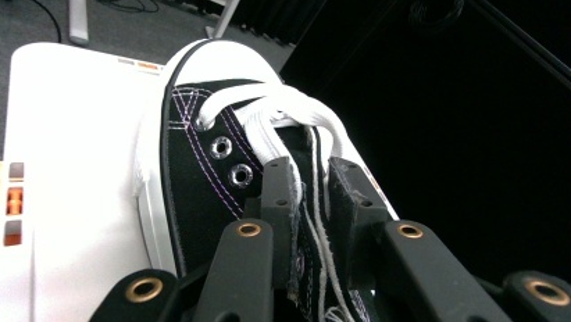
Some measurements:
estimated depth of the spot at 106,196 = 0.130 m
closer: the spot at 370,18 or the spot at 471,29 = the spot at 471,29
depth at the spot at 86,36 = 1.356 m
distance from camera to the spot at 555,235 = 0.926 m
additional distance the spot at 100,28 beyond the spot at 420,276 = 1.426 m
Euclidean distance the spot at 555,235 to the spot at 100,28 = 2.038 m
